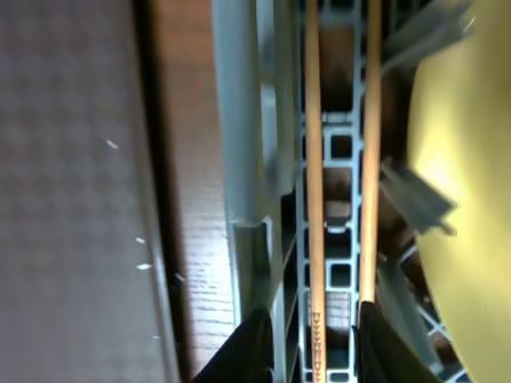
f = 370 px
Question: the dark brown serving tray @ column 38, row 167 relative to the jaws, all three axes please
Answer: 147 millimetres to the left; 4 millimetres up; 116 millimetres forward.

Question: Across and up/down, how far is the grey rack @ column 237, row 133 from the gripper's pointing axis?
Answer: 18 millimetres to the left; 47 millimetres up.

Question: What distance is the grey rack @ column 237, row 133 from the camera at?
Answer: About 95 millimetres.

